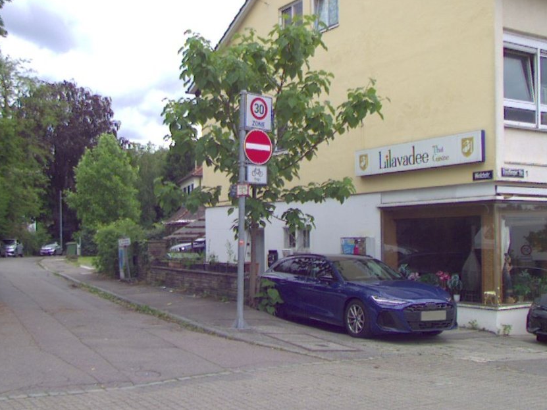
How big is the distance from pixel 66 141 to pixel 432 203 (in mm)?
66094

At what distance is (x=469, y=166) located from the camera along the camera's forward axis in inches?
552

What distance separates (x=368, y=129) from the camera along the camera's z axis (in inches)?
643

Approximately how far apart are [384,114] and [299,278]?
4.68 meters

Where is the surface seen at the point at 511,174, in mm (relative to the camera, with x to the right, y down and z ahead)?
(4651, -570, 13639)

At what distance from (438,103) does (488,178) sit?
6.48ft

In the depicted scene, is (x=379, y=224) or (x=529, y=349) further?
(x=379, y=224)

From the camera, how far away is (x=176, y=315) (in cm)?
1232

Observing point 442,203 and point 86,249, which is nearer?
point 442,203

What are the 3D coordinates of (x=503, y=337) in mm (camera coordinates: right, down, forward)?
(4265, 2420, 12791)

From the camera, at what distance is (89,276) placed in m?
22.7

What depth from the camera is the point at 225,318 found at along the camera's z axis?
462 inches

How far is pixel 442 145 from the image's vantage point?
14.4 meters

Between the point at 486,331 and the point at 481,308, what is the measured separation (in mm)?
608

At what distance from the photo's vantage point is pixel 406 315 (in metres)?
11.3

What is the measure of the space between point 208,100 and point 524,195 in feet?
21.8

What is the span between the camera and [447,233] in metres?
18.9

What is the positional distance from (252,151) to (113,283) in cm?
986

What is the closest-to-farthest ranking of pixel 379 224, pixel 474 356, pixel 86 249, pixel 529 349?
pixel 474 356
pixel 529 349
pixel 379 224
pixel 86 249

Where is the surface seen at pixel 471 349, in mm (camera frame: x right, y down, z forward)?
(3130, 2242, 10805)

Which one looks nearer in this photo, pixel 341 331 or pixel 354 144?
pixel 341 331

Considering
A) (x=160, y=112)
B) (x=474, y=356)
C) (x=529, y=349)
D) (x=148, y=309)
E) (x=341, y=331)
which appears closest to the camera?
(x=474, y=356)

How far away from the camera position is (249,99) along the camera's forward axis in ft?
37.8
